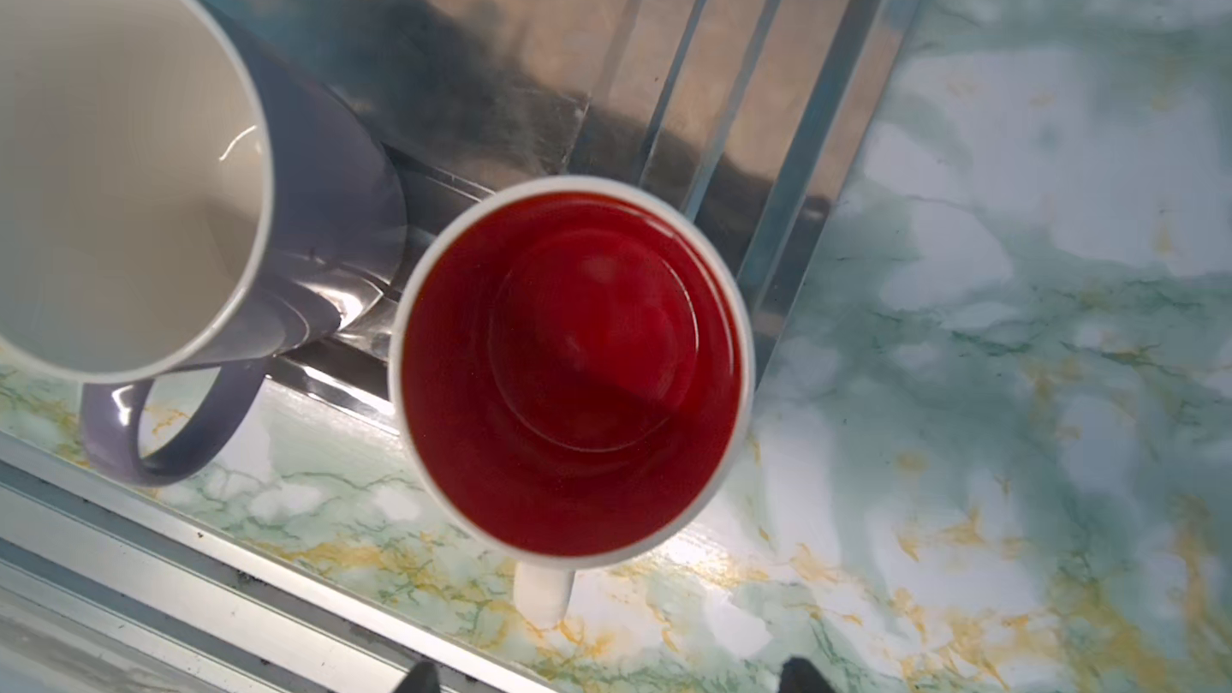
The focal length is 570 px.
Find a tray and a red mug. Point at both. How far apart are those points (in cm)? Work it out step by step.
Tray: at (645, 26), depth ≈ 19.8 cm
Red mug: at (571, 343), depth ≈ 20.7 cm
Difference across the image ≈ 10.6 cm
Depth difference = 20.7 − 19.8 = 0.9 cm
Straight-line distance = √(difference across the image² + depth difference²) = √(10.6² + 0.9²) = 10.6 cm
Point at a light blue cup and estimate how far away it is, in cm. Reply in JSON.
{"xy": [154, 197], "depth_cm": 18.5}
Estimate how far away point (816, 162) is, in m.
0.199
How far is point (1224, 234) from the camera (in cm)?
19.5
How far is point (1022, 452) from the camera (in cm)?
20.8
